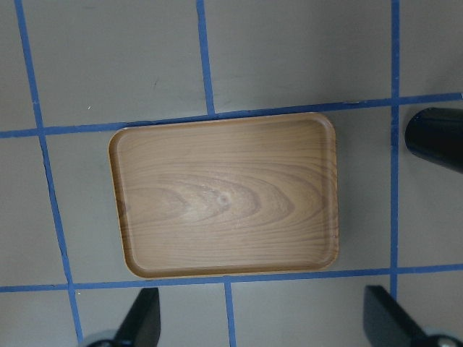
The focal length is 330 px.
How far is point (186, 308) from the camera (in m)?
0.511
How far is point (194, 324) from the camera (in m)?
0.516
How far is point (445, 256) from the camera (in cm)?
47.3
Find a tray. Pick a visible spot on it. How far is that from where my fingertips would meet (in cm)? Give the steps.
Where the fingertips would meet: pixel (259, 294), depth ≈ 16.0 cm
Tray: pixel (227, 196), depth ≈ 47.1 cm
Ahead = object depth - fingertip depth = 47.1 - 16.0 = 31.1 cm
Right of the fingertips ≈ -2.2 cm
Down from the fingertips ≈ -2.4 cm
Straight-line distance = sqrt(ahead^2 + right^2 + down^2) = sqrt(31.1^2 + (-2.2)^2 + (-2.4)^2) = 31.3 cm
